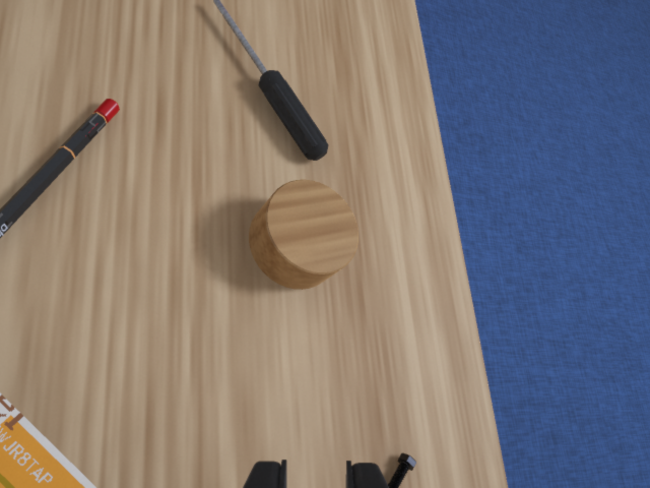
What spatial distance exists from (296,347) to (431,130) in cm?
17.9

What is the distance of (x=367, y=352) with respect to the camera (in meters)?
0.278

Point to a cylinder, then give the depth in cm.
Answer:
[303, 235], 25.6 cm

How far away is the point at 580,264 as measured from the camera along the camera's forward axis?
1.434 metres

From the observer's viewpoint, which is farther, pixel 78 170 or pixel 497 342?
pixel 497 342

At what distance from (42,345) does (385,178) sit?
203mm

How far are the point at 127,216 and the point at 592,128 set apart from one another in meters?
1.744

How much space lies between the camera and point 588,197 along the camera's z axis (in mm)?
1559

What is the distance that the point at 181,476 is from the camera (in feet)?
0.712

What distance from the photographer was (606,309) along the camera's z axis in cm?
141.5

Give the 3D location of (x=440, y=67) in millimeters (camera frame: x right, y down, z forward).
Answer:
(306, -470, 1479)

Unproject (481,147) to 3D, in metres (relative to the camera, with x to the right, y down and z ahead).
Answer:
(0.403, -0.247, 1.432)

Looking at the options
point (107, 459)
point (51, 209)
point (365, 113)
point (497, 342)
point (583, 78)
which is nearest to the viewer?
point (107, 459)

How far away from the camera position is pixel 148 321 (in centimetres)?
23.3

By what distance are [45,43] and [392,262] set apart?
209 mm

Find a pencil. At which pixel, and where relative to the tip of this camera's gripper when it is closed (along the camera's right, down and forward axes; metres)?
(29, 192), offset (-0.121, -0.066, 0.116)

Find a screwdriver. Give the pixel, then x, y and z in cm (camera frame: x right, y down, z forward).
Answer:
(283, 101), at (-2.2, -7.7, 29.6)

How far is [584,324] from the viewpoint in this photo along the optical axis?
4.450ft

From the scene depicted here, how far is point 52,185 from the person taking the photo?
236 mm

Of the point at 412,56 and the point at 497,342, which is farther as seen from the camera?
the point at 497,342
